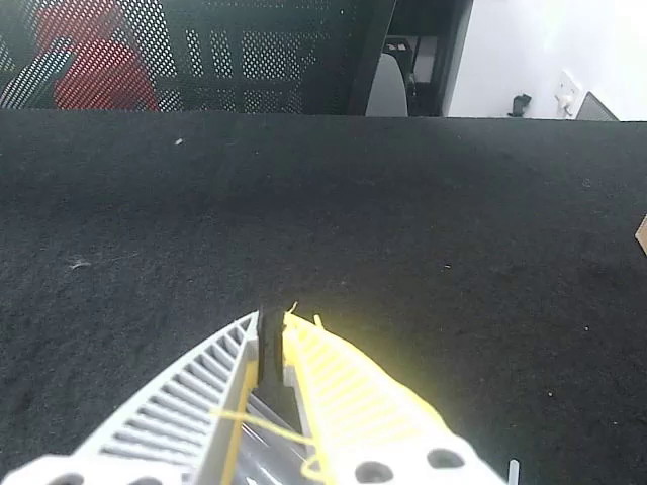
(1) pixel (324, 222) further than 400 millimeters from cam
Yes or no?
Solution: No
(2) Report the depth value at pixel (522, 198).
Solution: 34.1 centimeters
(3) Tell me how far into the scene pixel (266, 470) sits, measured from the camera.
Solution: 19.5 centimeters
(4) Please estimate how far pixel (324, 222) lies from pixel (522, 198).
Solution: 15.0 centimeters
